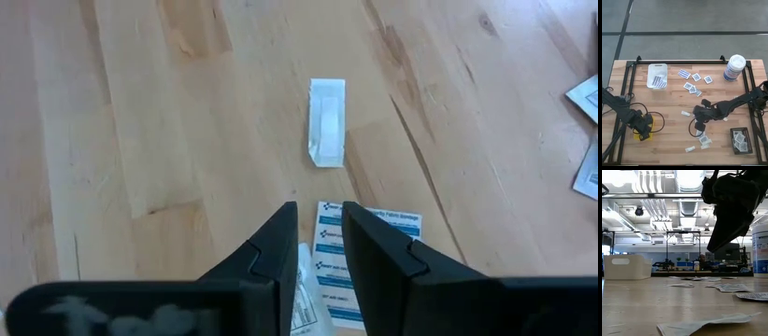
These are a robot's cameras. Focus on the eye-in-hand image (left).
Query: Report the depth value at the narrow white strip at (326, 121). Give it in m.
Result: 0.188
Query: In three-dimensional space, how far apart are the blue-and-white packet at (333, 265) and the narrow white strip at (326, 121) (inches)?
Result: 3.3
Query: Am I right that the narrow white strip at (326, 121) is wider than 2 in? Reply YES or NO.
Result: NO.
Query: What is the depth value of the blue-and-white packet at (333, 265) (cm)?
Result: 16.9
